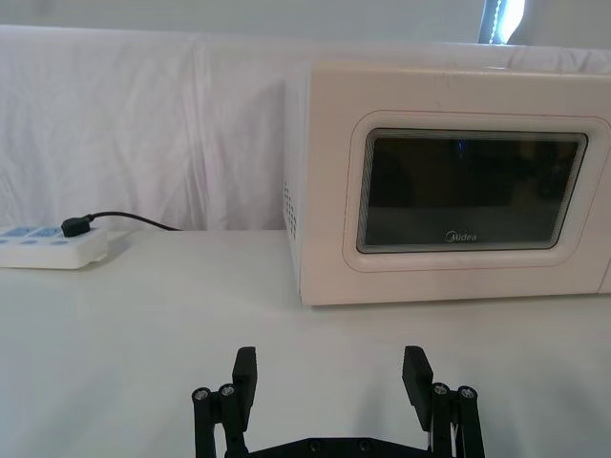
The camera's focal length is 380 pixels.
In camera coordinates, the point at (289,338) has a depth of 37 centimeters.
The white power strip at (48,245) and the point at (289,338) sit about 35 centimeters from each other.
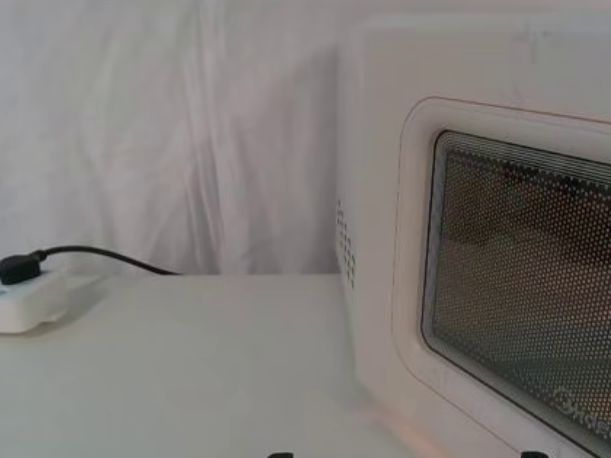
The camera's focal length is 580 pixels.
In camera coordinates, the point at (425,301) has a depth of 32 centimeters.
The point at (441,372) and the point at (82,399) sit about 26 centimeters from each other.
